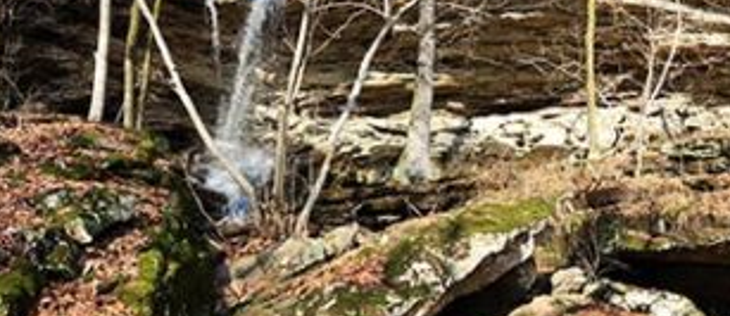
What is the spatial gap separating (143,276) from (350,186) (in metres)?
9.53

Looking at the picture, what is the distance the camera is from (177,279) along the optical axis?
596 centimetres

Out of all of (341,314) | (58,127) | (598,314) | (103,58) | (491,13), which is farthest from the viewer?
(491,13)

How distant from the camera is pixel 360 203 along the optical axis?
518 inches

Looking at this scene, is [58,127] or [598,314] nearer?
[598,314]

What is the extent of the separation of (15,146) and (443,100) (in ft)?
38.3

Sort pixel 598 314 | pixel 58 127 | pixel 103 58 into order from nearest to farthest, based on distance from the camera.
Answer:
pixel 598 314
pixel 58 127
pixel 103 58

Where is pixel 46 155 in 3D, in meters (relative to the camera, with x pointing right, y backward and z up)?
(-3.31, -7.82, 0.03)

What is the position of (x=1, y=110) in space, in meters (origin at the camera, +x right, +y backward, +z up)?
(-5.43, -11.19, 0.71)

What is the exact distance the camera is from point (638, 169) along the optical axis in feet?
38.5

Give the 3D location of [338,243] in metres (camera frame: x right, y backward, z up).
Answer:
(-0.28, -7.82, -0.86)

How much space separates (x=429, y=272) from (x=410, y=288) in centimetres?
27

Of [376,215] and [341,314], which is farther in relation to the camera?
[376,215]

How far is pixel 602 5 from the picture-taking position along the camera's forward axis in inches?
643

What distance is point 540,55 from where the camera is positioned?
56.0 ft

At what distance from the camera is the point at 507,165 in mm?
16488

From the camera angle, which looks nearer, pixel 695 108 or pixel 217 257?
pixel 217 257

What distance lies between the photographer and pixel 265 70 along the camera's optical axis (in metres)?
19.5

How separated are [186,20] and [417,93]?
22.0 feet

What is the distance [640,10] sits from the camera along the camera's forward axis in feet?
53.5

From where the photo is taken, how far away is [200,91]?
1920 cm

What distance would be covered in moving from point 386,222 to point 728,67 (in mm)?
9075

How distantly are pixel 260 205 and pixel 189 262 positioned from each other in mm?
2634
